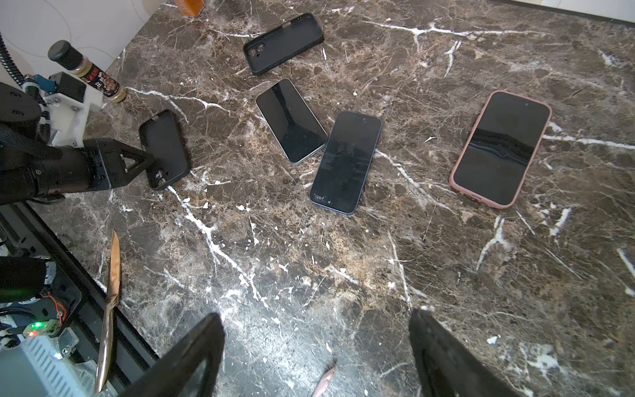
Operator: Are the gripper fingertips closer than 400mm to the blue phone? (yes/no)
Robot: Yes
